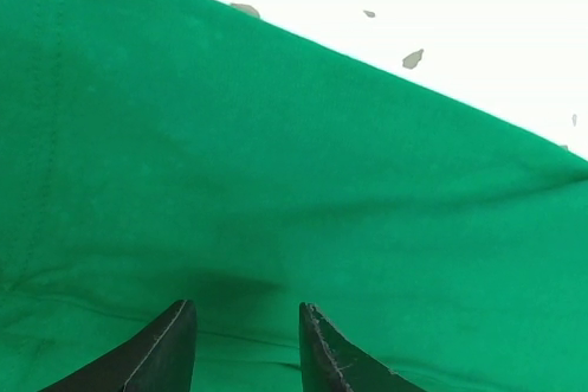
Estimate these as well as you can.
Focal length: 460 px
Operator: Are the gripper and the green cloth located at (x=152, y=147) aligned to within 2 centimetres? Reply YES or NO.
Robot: NO
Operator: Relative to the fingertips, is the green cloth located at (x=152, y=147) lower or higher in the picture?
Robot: higher
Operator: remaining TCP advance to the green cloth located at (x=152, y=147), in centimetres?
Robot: 4.7
